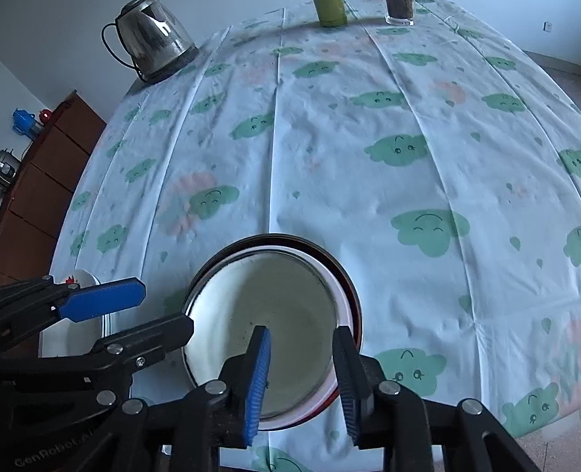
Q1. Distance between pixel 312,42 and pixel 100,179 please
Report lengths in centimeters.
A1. ~47.7 cm

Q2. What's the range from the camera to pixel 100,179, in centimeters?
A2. ~44.7 cm

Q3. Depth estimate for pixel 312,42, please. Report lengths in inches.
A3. ~17.0 in

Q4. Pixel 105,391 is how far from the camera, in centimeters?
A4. ~6.5 cm

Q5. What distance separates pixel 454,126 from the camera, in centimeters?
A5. ~25.9 cm

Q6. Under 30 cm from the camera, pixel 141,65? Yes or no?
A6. no

